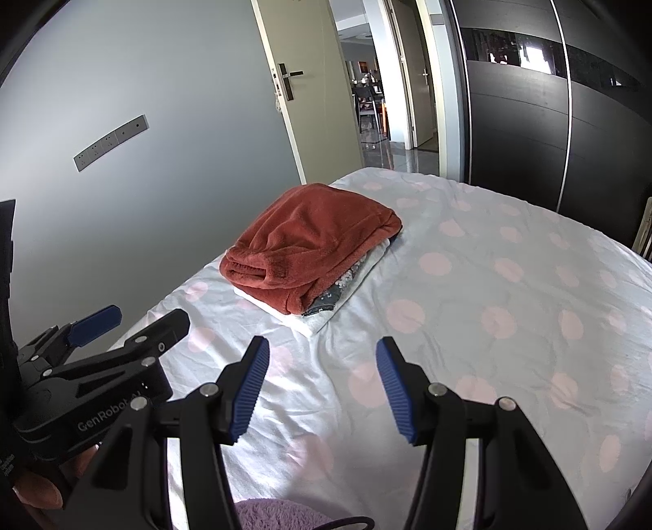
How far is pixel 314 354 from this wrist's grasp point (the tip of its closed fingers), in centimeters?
28.9

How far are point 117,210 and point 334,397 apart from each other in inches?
54.71

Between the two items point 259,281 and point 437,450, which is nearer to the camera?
point 437,450

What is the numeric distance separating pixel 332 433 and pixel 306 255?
0.886 feet

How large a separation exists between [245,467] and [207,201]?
1.434m

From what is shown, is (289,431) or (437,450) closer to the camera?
(437,450)

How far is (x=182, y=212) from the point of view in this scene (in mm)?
1278

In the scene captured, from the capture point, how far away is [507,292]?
0.383 m

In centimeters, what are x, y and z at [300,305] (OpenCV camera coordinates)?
(-3.3, 5.1, 39.7)

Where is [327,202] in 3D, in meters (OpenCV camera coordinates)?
(0.012, -0.141, 0.480)

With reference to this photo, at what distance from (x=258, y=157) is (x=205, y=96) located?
0.553 m

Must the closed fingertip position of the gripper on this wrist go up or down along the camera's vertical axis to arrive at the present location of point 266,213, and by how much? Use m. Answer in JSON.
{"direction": "up", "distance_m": 0.163}

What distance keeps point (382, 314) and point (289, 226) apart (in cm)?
23.0

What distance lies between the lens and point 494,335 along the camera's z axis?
333mm

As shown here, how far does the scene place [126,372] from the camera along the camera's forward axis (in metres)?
0.075

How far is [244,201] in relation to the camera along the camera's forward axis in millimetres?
1535

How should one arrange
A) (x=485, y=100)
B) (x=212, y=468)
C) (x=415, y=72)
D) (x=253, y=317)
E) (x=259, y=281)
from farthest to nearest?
(x=415, y=72) > (x=485, y=100) > (x=253, y=317) > (x=259, y=281) > (x=212, y=468)

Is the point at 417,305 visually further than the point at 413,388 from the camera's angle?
Yes

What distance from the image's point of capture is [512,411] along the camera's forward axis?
0.203 feet

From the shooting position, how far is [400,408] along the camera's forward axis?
0.085 meters

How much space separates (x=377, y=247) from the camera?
514 millimetres

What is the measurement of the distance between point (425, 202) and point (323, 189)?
363mm

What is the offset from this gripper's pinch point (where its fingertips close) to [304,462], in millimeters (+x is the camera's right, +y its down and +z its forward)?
(-24, 220, 141)

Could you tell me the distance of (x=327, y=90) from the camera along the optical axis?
1.491 metres

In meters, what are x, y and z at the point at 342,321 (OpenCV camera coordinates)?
(0.039, 0.083, 0.441)

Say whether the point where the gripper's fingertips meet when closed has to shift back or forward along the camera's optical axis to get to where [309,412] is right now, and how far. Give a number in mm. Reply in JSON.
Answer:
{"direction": "forward", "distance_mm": 199}

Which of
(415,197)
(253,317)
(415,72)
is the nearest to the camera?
(253,317)
